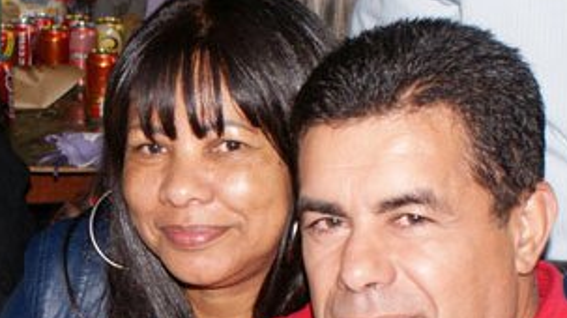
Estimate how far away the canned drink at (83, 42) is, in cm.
339.0
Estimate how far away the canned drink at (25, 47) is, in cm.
336.3
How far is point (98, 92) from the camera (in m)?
2.857
